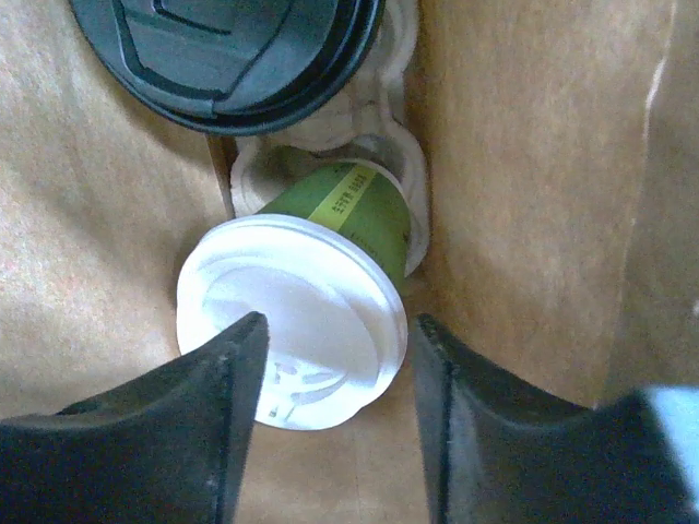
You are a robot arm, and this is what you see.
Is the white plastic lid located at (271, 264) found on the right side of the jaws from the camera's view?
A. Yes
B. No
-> B
